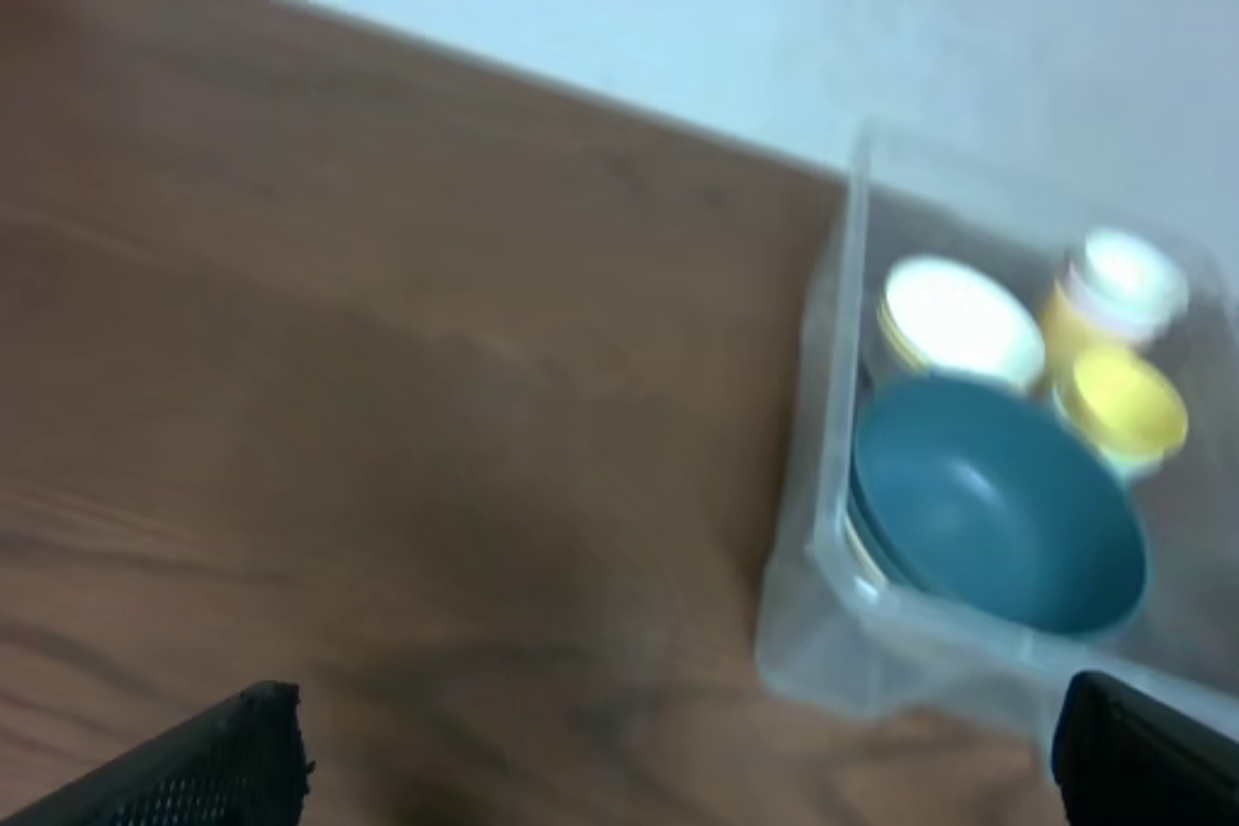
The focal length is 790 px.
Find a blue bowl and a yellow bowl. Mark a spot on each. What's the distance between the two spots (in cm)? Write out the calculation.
Blue bowl: at (994, 511), depth ≈ 47.1 cm
Yellow bowl: at (1126, 404), depth ≈ 47.1 cm
Gap in the image plane ≈ 10.2 cm
Depth gap = 47.1 − 47.1 = 0.0 cm
Distance = √(gap in the image plane² + depth gap²) = √(10.2² + 0.0²) = 10.2 cm
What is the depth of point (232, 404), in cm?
43.1
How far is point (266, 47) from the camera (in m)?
0.641
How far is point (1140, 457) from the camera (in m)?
0.446
